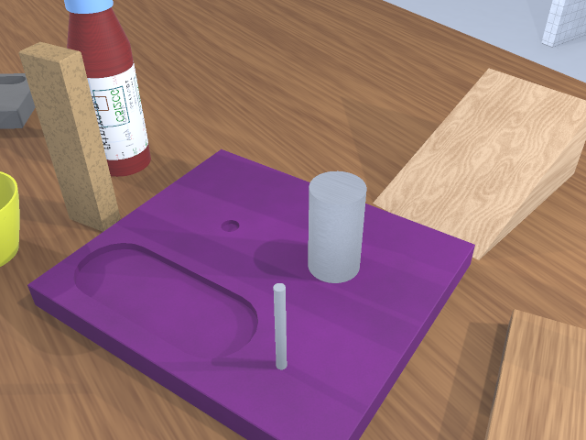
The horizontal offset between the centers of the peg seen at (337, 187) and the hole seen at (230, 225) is 7.3 cm.
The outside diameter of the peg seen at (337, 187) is 3.0 cm.
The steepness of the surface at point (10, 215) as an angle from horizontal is 78°.
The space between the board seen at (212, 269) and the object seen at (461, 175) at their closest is 0.7 cm.
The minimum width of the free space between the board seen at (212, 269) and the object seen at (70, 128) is 1.6 cm.
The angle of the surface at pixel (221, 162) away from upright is 90°.
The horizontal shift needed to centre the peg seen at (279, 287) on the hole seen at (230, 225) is 11.3 cm.
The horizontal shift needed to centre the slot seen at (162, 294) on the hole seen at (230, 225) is 6.8 cm.
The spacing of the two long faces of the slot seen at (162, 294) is 4.6 cm.
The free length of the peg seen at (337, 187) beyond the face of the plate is 5.5 cm.
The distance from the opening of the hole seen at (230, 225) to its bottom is 0.3 cm.
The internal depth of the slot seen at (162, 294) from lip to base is 0.5 cm.
